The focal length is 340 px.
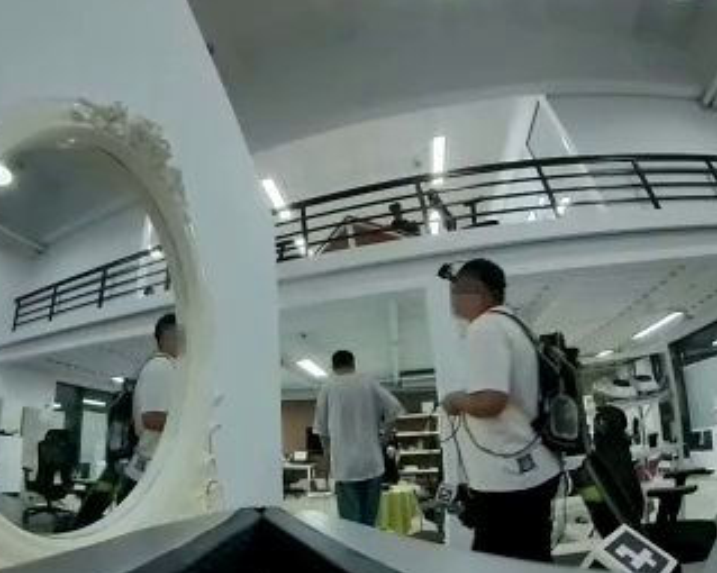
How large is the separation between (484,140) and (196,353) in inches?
208.48

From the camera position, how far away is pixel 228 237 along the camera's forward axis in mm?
873

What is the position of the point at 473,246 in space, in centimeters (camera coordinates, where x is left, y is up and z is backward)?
(-102.7, 36.6, -315.2)

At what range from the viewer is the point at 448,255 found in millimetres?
3193

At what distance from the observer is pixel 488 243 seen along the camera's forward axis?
315.2 cm

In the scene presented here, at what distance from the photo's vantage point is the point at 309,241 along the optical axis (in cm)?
374.6

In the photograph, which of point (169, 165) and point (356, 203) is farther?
point (356, 203)

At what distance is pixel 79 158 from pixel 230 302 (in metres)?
0.50

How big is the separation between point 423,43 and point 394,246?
2.60m

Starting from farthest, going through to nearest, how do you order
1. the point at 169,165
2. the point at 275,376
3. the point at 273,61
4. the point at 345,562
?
the point at 273,61
the point at 275,376
the point at 169,165
the point at 345,562

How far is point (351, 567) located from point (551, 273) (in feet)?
11.89

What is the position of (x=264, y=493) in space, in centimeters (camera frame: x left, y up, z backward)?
(23.9, -58.4, -82.0)

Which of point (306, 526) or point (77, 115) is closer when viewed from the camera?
point (306, 526)

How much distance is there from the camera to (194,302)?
1.989 ft

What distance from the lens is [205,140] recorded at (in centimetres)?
84.5

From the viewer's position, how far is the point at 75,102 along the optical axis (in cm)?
34.3

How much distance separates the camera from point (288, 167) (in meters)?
4.87

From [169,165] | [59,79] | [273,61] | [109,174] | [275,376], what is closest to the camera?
[59,79]

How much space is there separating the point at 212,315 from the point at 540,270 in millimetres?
3195

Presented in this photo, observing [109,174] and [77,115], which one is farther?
[109,174]

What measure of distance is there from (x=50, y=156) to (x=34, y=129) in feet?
0.15

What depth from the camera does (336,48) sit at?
3.73m

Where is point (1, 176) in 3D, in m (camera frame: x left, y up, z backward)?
(0.371, 0.141, -0.233)
